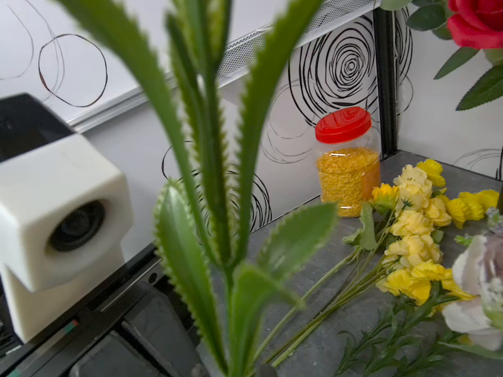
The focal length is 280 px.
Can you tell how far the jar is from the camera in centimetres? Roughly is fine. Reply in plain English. 55 cm from the camera.
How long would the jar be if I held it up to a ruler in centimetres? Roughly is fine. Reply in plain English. Roughly 22 cm.
